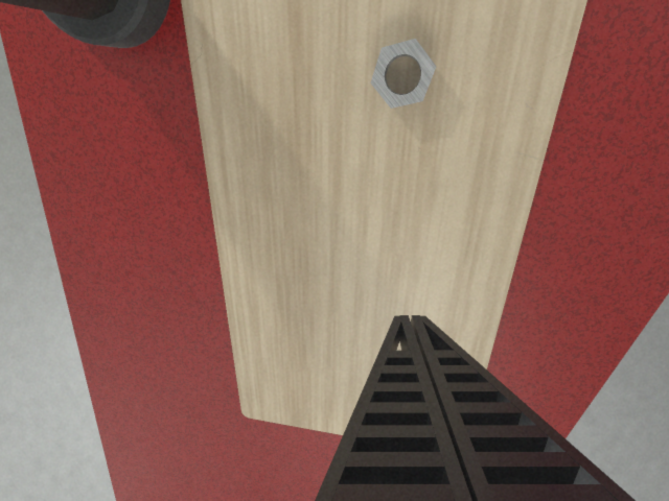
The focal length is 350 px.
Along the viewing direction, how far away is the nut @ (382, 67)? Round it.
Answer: It's about 8 inches away.
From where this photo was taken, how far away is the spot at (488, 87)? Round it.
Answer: It's about 8 inches away.
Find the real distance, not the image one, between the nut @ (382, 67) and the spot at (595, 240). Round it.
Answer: About 7 inches, straight-line.
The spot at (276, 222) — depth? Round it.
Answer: 11 inches from the camera.
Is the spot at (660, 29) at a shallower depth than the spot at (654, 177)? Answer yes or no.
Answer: yes
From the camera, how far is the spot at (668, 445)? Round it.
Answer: Somewhere near 45 inches.
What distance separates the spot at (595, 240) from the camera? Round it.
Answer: Somewhere near 9 inches.
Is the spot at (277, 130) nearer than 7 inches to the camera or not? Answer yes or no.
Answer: no
